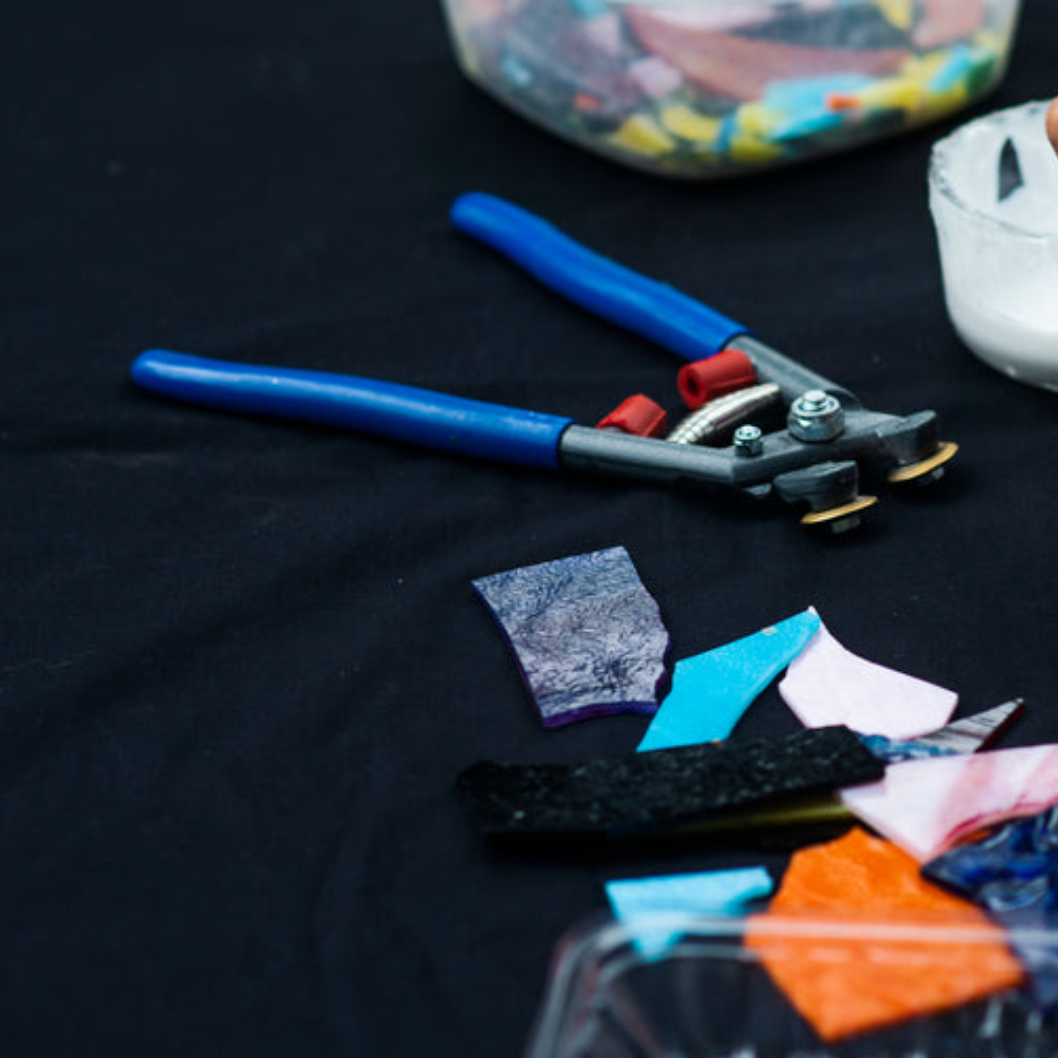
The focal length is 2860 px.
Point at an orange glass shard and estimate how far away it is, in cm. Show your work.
Location: (873, 961)
Edges: (757, 915), (1023, 980)
Size in pixels = sqrt((1023 - 757)^2 + (980 - 915)^2) = 274 px
Real size: about 5.8 cm
Depth = focal length * real size / size in pixels = 2860 * 5.8 / 274 = 60.5 cm
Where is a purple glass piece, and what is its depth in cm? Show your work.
Location: (581, 634)
Edges: (516, 569), (655, 706)
Size in pixels = sqrt((655 - 516)^2 + (706 - 569)^2) = 195 px
Real size: about 5.0 cm
Depth = focal length * real size / size in pixels = 2860 * 5.0 / 195 = 73.3 cm
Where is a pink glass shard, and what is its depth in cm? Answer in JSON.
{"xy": [983, 790], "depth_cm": 65.9}
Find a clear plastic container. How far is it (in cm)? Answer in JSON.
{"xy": [1046, 267], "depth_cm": 81.3}
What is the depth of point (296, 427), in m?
0.837
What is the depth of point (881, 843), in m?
0.651
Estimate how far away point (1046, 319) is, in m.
0.820
